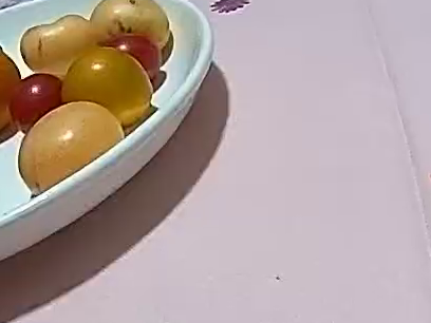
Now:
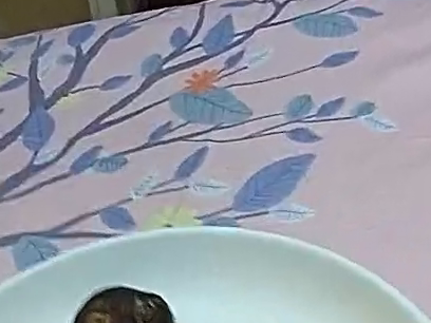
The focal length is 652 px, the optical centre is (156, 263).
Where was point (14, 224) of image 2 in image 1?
out of view
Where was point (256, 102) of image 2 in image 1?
out of view
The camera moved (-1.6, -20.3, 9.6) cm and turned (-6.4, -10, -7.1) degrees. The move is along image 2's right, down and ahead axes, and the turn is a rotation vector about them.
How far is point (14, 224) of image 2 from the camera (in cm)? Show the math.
Match in image 1: out of view, so can't triangulate
Depth ~ 39.4 cm
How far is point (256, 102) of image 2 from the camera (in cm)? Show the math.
Match in image 1: out of view, so can't triangulate
Depth ~ 40.1 cm
